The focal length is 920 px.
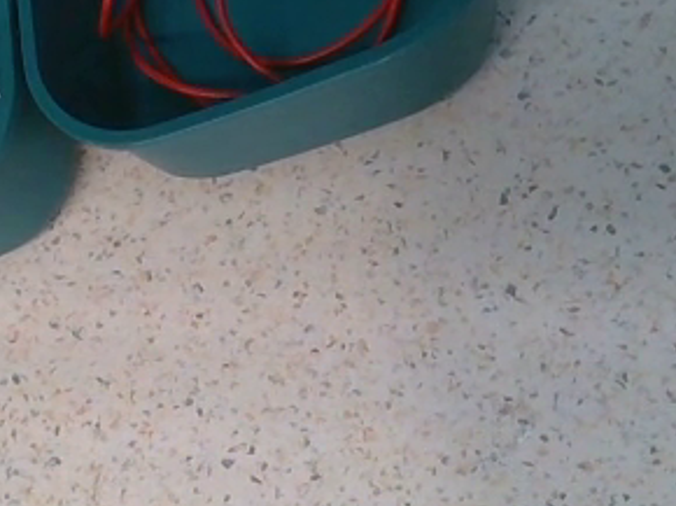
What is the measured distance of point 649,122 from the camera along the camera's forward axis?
30.8cm

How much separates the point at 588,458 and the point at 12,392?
0.210 metres

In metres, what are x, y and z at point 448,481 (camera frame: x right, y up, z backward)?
(0.034, -0.071, -0.291)

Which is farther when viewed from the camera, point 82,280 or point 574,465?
point 82,280

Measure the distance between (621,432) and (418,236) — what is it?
88mm

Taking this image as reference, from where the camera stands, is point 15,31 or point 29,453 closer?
point 15,31

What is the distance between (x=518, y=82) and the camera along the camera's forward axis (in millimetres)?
324

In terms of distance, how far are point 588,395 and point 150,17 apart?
0.733ft

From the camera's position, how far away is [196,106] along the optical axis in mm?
351

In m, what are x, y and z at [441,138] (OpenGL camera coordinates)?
(0.034, 0.039, -0.326)

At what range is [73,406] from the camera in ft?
1.100

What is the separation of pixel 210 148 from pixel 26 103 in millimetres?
70

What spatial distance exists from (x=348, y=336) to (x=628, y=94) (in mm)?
119

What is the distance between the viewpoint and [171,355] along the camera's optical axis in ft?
1.084

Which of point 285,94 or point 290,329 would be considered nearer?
point 285,94

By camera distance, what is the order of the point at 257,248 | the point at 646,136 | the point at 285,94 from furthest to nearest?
1. the point at 257,248
2. the point at 646,136
3. the point at 285,94

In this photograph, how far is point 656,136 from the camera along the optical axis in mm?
306

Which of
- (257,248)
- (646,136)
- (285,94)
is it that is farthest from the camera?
(257,248)

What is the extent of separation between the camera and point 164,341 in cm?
33.2

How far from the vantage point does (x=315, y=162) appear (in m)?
0.337

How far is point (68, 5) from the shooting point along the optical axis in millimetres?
336

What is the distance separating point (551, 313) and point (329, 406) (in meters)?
0.076

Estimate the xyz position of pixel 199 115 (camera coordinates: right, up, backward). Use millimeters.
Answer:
(-43, 42, -278)
